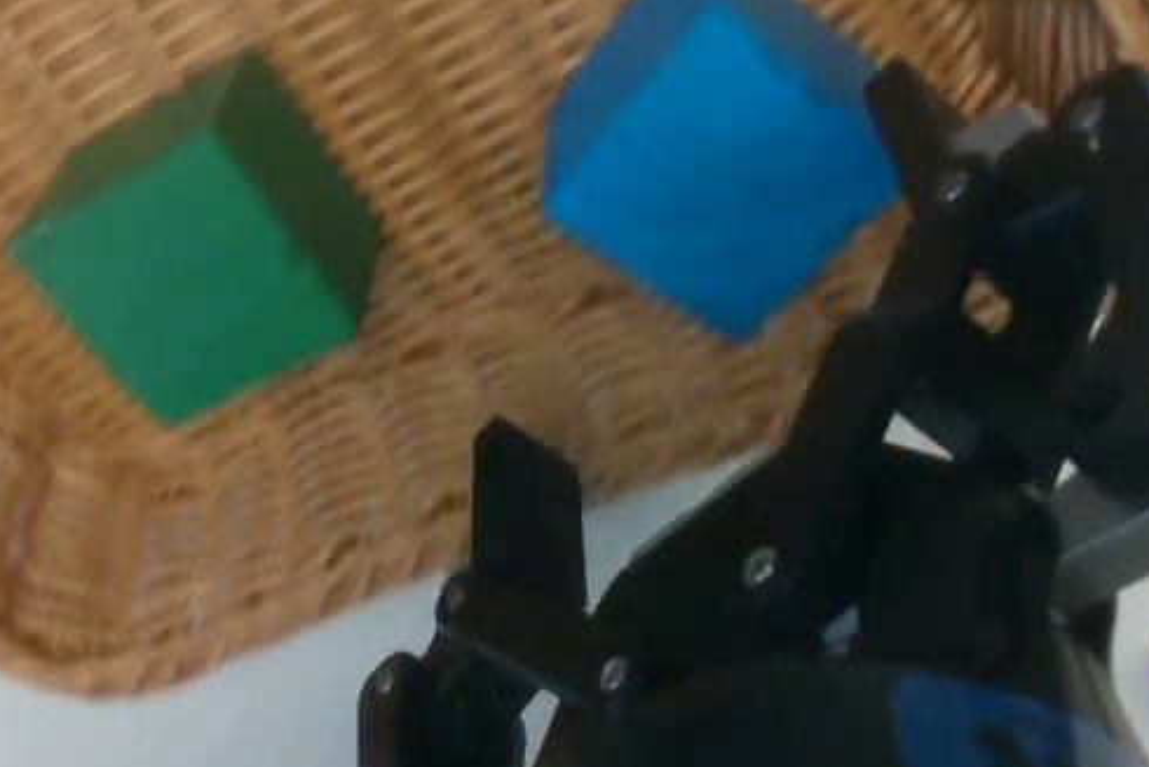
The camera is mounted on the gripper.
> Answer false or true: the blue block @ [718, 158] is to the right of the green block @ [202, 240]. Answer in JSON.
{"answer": "true"}
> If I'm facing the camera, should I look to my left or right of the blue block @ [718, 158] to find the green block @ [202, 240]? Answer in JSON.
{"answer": "right"}
